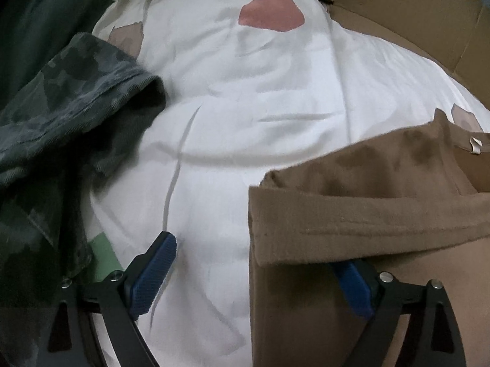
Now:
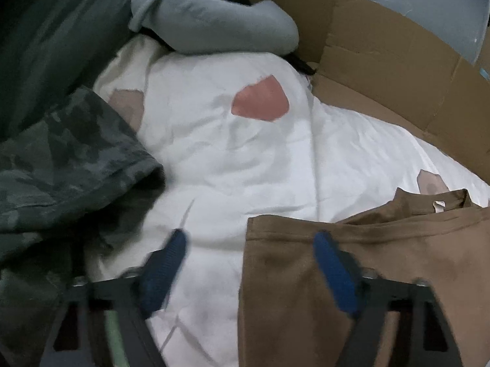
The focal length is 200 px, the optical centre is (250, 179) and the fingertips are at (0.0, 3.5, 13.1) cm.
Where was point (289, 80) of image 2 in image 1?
out of view
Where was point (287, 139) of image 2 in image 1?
[305, 47]
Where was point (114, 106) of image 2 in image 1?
[112, 42]
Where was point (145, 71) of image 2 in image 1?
[144, 6]
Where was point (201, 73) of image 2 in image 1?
out of view
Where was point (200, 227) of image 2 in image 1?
[204, 140]
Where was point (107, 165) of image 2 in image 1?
[100, 87]
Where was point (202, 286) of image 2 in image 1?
[208, 215]
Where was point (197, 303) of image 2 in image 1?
[202, 237]
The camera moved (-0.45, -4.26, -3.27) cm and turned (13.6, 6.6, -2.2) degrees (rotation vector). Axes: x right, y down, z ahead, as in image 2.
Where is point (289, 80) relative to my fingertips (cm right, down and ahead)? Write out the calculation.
Same point in image 1: out of view, so can't triangulate
Depth ~ 24.9 cm
Right of the camera ~ 5.3 cm
Down from the camera ~ -13.8 cm
Offset = (right, down, depth) - fingertips = (5.3, -13.8, 24.9) - (0.0, 3.5, 13.1) = (5.3, -17.3, 11.8) cm
Would the fingertips close on that exact spot? no
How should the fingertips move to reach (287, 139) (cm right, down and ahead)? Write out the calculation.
Same point in image 1: (305, 47)
Lens distortion: too large to triangulate
Depth ~ 23.1 cm
Right of the camera ~ 4.3 cm
Down from the camera ~ -4.8 cm
Offset = (right, down, depth) - fingertips = (4.3, -4.8, 23.1) - (0.0, 3.5, 13.1) = (4.3, -8.3, 10.0) cm
Would the fingertips close on that exact spot? no
